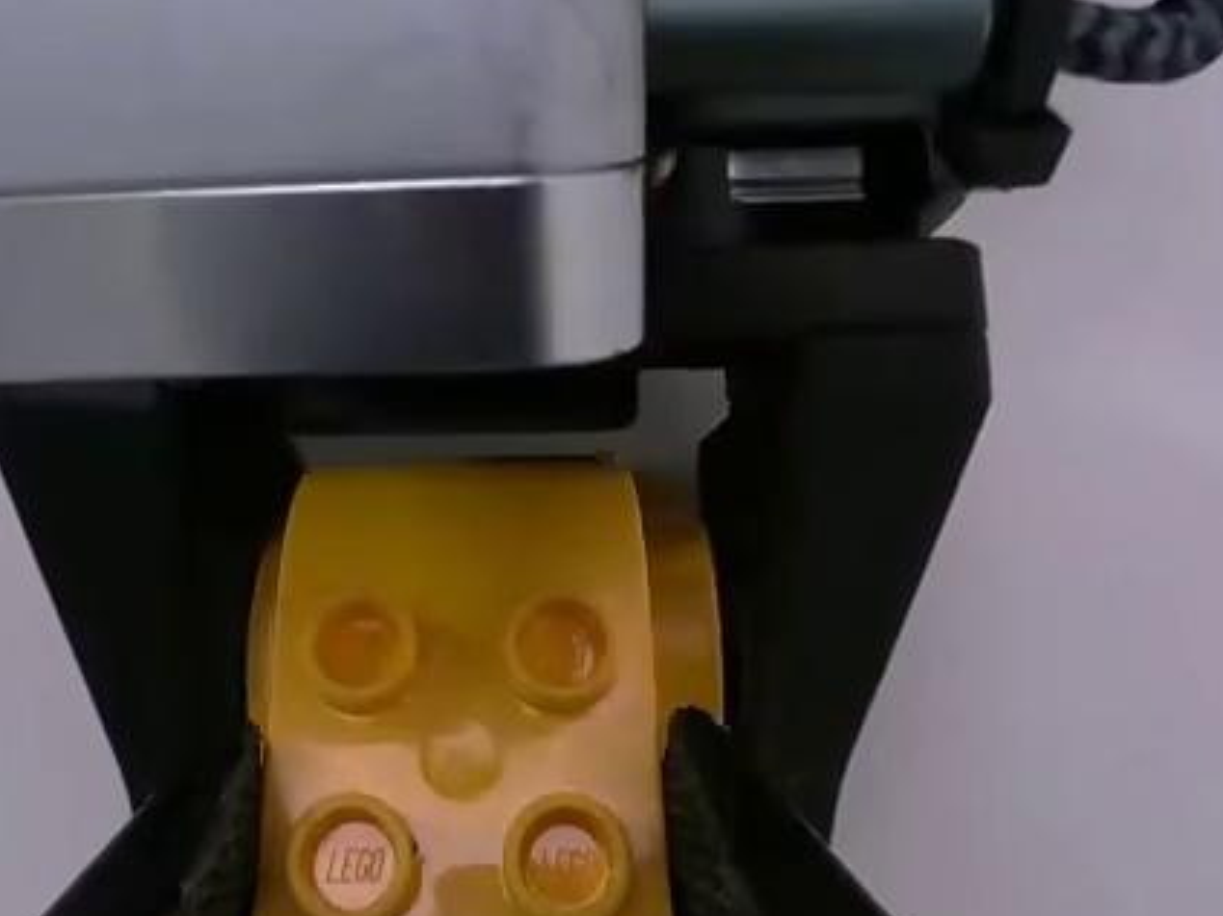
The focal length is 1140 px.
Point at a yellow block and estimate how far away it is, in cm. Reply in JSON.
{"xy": [478, 645], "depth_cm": 9.3}
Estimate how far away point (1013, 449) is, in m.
0.176
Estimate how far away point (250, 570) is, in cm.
11.8
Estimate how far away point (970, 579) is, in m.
0.164
